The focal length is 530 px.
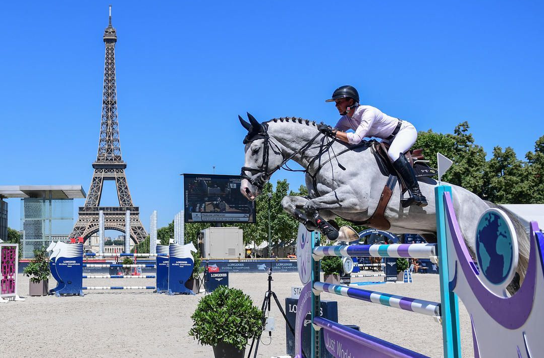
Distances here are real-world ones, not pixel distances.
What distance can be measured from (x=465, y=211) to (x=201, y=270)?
46.7 feet

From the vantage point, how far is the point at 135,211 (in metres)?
57.3

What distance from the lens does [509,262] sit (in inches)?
83.5

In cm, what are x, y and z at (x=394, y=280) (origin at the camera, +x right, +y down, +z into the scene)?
(483, 402, 2110)

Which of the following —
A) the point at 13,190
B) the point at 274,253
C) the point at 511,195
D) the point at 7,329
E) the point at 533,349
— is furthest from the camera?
the point at 274,253

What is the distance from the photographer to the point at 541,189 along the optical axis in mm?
41204

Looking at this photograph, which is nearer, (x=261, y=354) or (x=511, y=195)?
(x=261, y=354)

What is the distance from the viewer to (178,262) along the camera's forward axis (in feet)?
54.9

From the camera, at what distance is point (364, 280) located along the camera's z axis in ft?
77.7

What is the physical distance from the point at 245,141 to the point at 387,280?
692 inches

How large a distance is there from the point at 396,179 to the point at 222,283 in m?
11.7

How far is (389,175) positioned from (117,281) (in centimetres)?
2333

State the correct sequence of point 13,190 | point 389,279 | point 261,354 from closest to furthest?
point 261,354
point 389,279
point 13,190

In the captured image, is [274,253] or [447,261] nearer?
[447,261]

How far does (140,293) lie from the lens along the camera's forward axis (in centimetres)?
1805

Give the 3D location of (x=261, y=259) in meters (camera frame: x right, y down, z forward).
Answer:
(-0.69, 5.39, 35.62)

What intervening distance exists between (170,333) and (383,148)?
5920 mm

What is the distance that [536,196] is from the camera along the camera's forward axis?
4057 cm

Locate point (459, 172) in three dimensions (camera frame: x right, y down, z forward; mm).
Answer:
(14222, -473, 40512)

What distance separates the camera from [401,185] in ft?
14.1

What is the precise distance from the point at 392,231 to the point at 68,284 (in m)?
14.2

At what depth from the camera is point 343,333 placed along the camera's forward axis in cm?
409

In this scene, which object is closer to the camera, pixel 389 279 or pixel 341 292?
pixel 341 292
